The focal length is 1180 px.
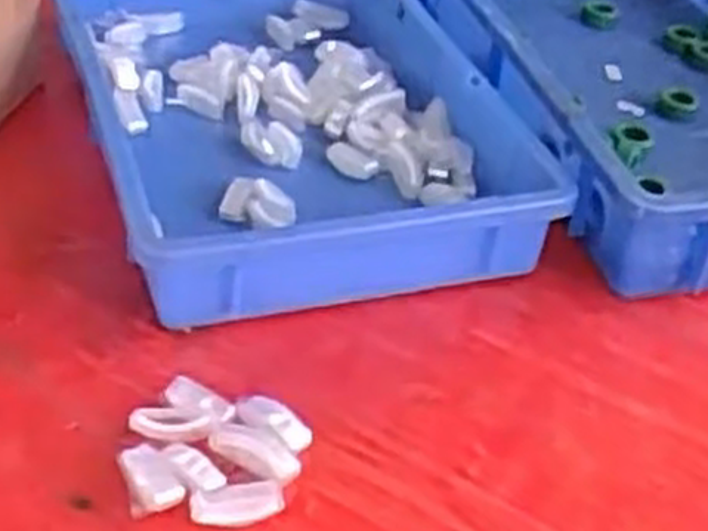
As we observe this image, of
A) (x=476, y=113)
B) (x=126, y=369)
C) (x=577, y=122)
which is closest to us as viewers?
(x=126, y=369)

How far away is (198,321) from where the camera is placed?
61.6cm

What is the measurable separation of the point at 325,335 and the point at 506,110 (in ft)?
0.67

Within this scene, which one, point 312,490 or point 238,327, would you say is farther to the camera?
point 238,327

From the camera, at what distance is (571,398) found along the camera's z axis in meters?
0.60

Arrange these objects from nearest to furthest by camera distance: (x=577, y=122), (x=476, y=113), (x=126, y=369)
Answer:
(x=126, y=369), (x=577, y=122), (x=476, y=113)

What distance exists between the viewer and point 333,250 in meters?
0.61

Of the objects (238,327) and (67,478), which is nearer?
(67,478)

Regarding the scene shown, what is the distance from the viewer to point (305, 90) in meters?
0.80

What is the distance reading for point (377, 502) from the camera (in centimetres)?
54.2

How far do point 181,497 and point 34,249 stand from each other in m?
0.21

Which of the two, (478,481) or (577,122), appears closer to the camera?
(478,481)

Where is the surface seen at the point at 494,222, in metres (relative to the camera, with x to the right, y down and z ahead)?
(0.076, -0.023, 0.635)

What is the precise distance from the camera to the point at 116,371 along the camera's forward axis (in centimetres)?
59.5

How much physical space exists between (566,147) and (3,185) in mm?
339

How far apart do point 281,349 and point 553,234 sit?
18.6 cm

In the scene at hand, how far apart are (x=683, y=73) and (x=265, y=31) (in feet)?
1.05

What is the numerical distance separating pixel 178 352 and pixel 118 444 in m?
0.07

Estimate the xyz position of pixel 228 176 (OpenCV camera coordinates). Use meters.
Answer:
(-0.077, -0.055, 0.728)

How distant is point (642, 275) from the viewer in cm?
67.1

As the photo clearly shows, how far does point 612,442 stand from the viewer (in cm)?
58.2

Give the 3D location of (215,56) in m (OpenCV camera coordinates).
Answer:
(-0.095, -0.144, 0.814)

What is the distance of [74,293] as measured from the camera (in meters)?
0.64
